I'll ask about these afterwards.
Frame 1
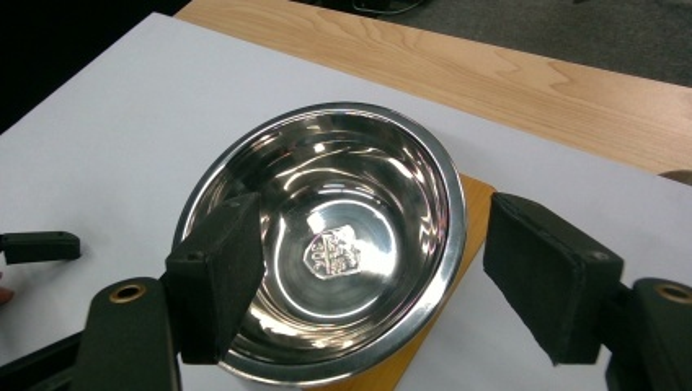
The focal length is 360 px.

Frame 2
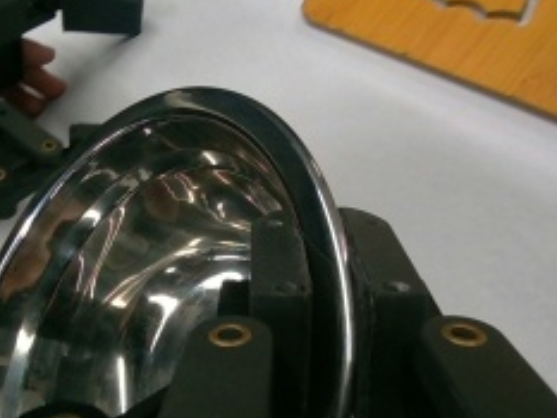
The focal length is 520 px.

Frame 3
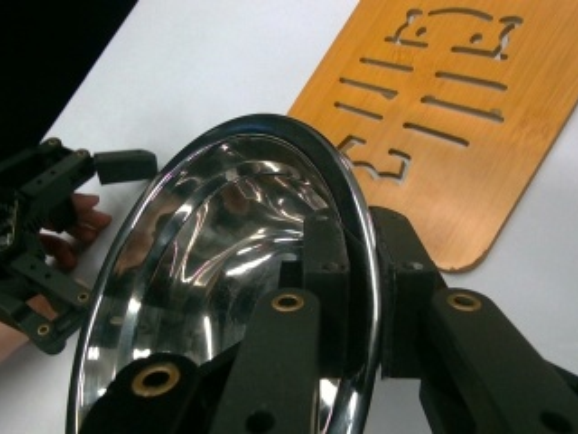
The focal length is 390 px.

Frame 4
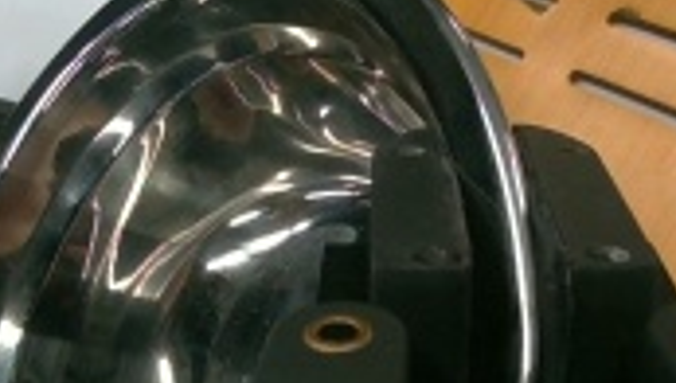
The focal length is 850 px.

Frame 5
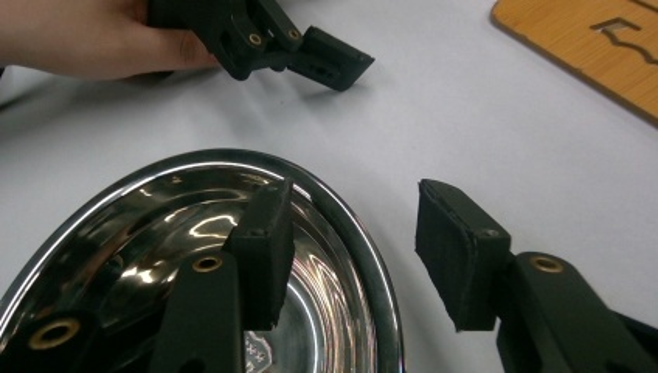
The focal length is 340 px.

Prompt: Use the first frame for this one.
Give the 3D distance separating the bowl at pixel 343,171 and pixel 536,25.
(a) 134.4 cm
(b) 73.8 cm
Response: (a) 134.4 cm

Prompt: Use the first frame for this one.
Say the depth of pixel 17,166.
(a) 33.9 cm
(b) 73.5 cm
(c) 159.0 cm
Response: (a) 33.9 cm

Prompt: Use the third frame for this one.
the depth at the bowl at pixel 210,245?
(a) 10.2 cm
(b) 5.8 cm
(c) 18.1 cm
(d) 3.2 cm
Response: (c) 18.1 cm

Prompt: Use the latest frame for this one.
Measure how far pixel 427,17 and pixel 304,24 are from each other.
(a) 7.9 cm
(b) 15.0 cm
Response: (a) 7.9 cm

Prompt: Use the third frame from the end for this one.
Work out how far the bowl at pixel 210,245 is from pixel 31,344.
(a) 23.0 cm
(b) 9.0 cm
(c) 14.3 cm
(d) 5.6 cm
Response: (a) 23.0 cm

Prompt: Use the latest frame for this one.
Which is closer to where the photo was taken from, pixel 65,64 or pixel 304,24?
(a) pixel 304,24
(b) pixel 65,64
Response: (b) pixel 65,64

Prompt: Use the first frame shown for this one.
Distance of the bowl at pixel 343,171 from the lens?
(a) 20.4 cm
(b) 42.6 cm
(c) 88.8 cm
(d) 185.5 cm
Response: (a) 20.4 cm

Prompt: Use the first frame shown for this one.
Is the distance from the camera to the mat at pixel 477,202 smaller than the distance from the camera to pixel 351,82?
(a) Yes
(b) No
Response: (a) Yes

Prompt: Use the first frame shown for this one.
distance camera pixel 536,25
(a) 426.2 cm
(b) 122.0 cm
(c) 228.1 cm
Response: (b) 122.0 cm

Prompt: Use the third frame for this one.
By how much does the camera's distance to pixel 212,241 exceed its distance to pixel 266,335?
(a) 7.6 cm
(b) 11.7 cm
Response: (b) 11.7 cm

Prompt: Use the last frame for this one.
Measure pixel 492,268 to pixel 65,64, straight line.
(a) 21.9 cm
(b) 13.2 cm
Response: (a) 21.9 cm

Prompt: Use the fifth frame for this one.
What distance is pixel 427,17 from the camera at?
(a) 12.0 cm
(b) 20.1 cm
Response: (b) 20.1 cm

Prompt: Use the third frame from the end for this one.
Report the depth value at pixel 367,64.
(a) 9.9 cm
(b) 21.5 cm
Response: (b) 21.5 cm

